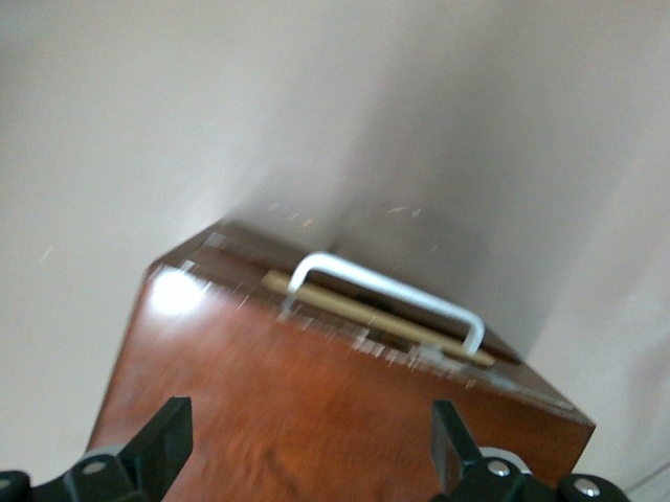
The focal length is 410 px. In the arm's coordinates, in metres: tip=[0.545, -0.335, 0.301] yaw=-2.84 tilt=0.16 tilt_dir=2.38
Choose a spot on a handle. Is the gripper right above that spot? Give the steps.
Handle: at (329, 264)
Spot straight below the gripper: (309, 304)
Gap right in the picture ≈ 0.017 m
Gap up in the picture ≈ 0.020 m
Picture right, in the arm's axes = (cos(yaw), sin(yaw)) = (cos(-2.84), sin(-2.84)) = (-0.955, -0.297)
Picture up, in the arm's axes = (-sin(yaw), cos(yaw)) = (0.297, -0.955)
Move = gap right * picture right + gap up * picture up = 0.017 * (-0.955, -0.297) + 0.020 * (0.297, -0.955) = (-0.010, -0.024) m
New position = tip + move = (0.545, -0.335) + (-0.010, -0.024) = (0.535, -0.359) m
Length of the move = sqrt((-0.010)^2 + (-0.024)^2) = 0.026 m
Lined up (within 0.02 m)? 0.026 >= 0.02, so no
